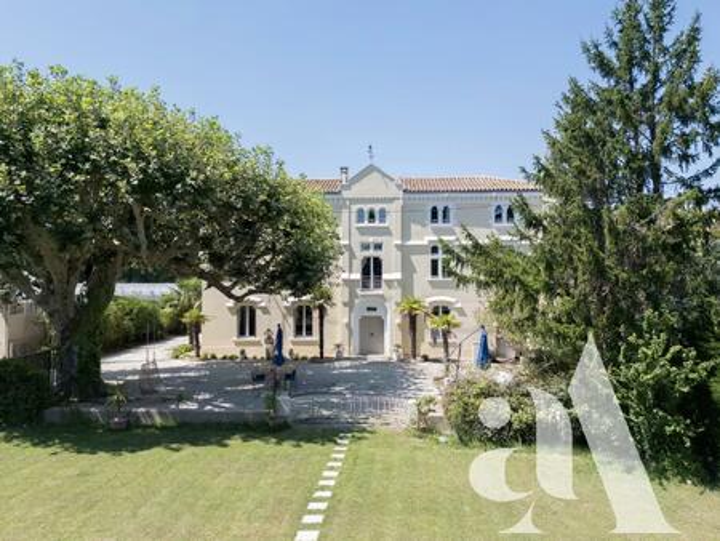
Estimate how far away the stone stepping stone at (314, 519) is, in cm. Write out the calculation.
Edge pixels: (301, 519), (323, 519)
Real size: about 33.8 cm
Size in pixels = 323 - 301 = 22 px
Focal length: about 610 px
Distance from the camera = focal length * real size / size in pixels = 610 * 33.8 / 22 = 937.2 cm
